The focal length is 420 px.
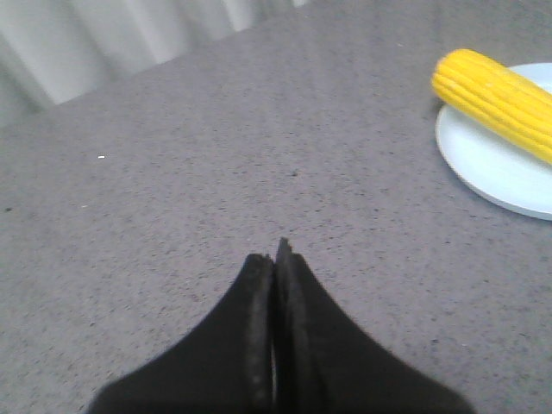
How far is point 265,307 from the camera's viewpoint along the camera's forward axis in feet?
0.292

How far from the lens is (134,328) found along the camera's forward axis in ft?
1.173

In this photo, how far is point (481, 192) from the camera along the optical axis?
0.338m

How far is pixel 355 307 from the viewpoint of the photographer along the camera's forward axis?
12.58 inches

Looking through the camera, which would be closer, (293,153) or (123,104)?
(293,153)

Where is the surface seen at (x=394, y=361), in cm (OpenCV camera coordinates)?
(1.9, 2.8, 7.0)

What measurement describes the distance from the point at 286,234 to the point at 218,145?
16.2 cm

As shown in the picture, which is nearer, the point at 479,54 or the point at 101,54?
the point at 479,54

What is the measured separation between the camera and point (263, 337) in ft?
0.253

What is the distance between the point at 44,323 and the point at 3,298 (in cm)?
6.8

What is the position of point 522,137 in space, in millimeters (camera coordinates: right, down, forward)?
(199, -41, 345)

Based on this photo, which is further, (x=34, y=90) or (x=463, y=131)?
(x=34, y=90)

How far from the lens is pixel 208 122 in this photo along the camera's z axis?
528 millimetres

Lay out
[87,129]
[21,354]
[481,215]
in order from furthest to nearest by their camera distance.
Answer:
[87,129] > [21,354] > [481,215]

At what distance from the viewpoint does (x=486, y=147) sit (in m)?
0.382

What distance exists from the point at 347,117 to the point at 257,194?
135 millimetres

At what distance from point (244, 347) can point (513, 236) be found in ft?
1.026

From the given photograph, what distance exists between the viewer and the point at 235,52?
629mm

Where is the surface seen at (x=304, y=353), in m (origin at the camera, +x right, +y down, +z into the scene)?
(0.005, 0.029, 0.074)

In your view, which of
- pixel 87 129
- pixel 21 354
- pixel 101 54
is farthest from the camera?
pixel 101 54

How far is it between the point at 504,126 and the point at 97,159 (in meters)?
0.453

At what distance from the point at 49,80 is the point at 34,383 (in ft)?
1.469

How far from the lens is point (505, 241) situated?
32.3cm
